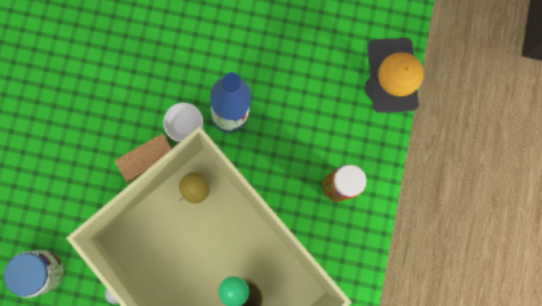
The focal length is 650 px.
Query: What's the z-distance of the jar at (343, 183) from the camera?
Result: approx. 4.0 feet
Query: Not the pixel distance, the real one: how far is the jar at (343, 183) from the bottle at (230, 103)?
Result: approx. 0.9 feet
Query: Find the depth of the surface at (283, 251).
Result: approx. 4.4 feet
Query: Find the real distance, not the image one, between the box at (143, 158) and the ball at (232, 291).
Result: approx. 1.1 feet
